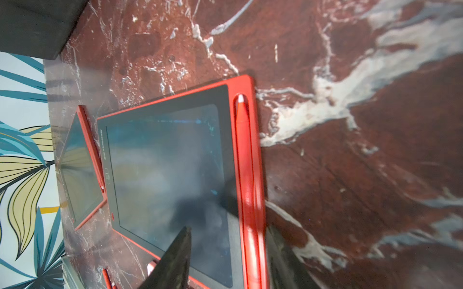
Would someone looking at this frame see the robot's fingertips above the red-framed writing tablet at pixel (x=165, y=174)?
No.
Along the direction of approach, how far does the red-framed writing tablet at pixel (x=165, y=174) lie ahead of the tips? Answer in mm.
52
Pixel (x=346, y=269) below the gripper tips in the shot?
Yes.
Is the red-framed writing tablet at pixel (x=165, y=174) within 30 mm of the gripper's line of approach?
No.
